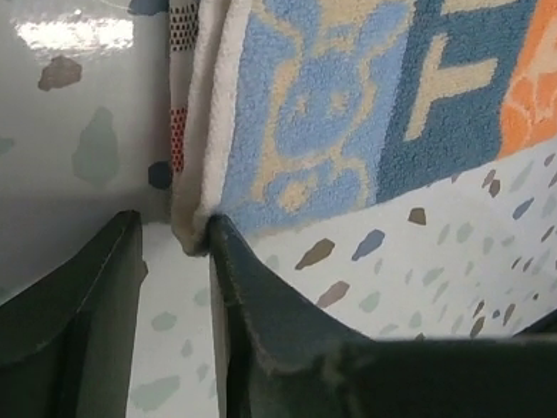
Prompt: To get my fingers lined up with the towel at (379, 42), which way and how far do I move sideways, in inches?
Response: right by 2.2 in

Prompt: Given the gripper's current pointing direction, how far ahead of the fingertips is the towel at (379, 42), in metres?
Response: approximately 0.038 m

